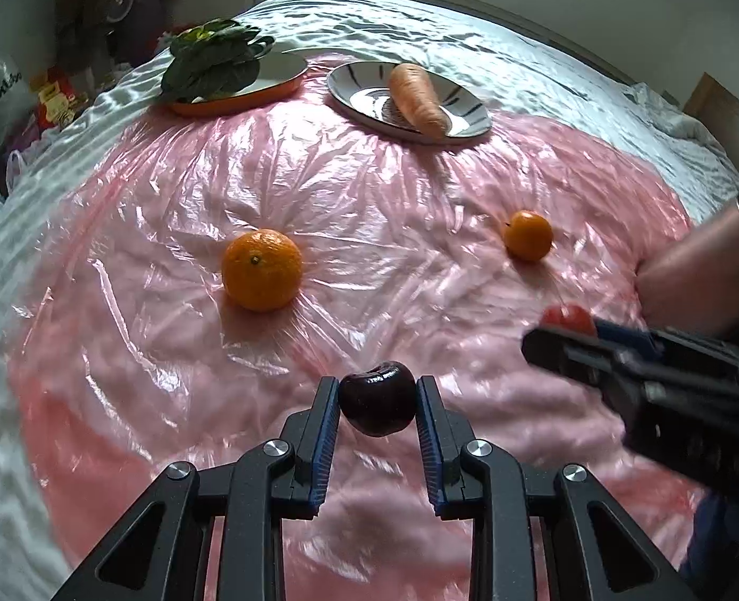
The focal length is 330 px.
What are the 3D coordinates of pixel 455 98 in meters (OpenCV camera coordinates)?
(0.111, -0.265, 0.358)

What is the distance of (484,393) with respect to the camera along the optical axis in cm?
16.3

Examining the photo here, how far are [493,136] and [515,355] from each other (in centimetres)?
24.9

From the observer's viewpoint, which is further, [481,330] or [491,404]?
[481,330]

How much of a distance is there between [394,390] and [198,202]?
6.72 inches

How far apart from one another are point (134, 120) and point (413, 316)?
13.45 inches

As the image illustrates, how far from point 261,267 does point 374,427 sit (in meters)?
0.09

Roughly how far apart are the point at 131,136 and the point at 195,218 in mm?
162

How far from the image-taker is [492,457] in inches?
2.82

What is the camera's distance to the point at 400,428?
0.373ft

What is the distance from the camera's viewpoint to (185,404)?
135 millimetres

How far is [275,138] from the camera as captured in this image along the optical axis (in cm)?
22.5

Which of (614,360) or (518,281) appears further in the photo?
(518,281)

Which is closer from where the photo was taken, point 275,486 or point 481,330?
point 275,486

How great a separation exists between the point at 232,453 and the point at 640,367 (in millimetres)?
167

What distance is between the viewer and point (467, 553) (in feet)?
0.37

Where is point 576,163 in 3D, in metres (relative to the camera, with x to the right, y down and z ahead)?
(0.242, -0.162, 0.304)

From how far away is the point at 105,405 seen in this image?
120 millimetres

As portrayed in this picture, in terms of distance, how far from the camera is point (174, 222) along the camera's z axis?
0.579ft

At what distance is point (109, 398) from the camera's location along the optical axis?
122 mm

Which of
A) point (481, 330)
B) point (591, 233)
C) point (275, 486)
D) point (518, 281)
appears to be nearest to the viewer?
point (275, 486)

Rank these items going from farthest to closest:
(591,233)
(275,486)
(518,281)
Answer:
(591,233) → (518,281) → (275,486)

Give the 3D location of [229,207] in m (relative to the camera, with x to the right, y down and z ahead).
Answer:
(-0.089, -0.059, 0.189)
